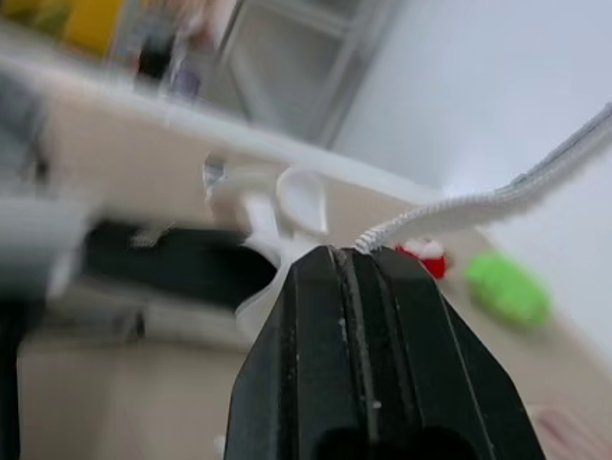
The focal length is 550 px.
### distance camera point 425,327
~6.9 centimetres.

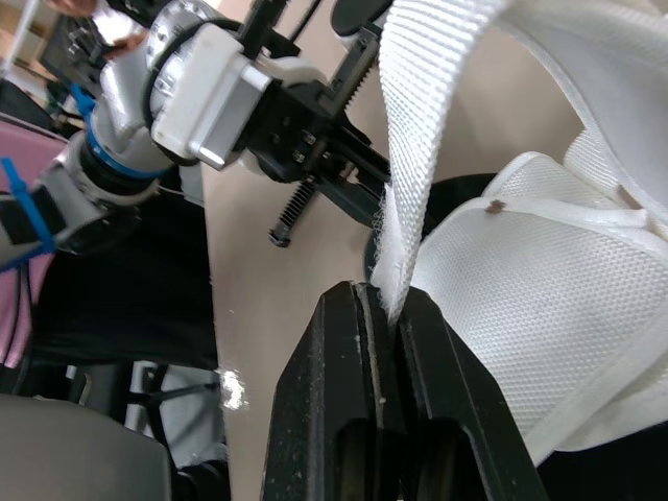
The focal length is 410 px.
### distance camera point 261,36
~16.0 centimetres.

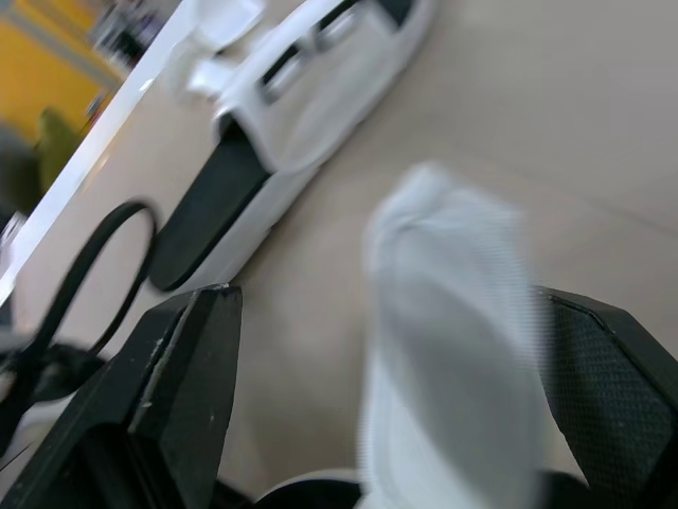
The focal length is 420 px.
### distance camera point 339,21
~22.2 centimetres.

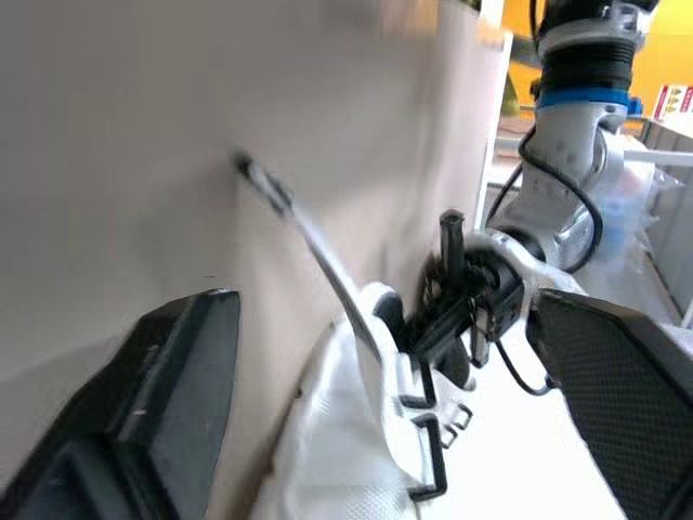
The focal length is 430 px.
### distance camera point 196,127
~9.8 centimetres.

